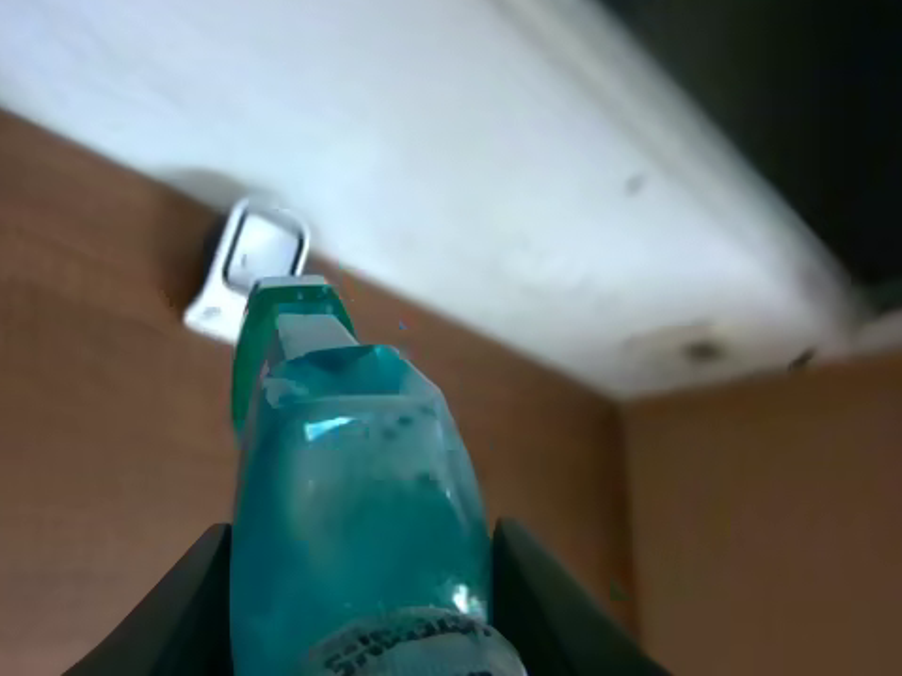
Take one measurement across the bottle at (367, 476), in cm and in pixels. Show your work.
Real span: about 3.3 cm
Edges: (240, 476), (473, 476)
Apparent span = 473 - 240 = 233 px
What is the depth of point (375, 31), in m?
0.451
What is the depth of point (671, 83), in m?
0.500
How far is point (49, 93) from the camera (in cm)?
53.2
